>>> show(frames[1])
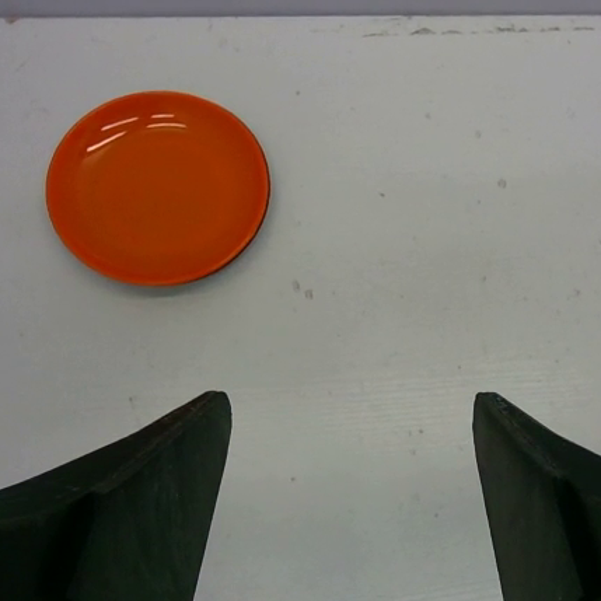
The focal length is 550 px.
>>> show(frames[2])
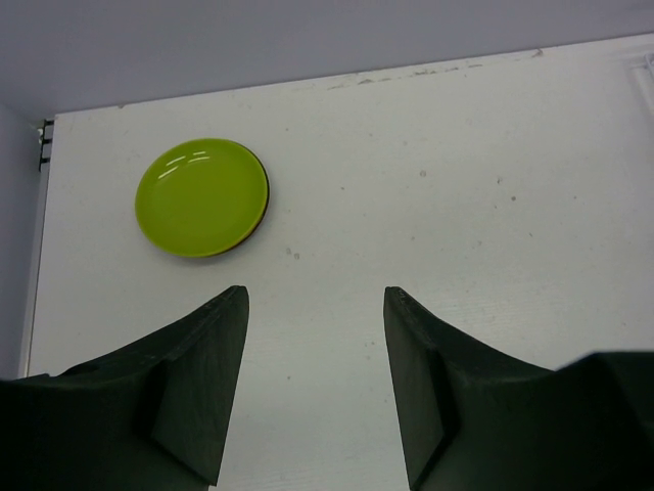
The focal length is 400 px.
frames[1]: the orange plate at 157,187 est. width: 151 mm
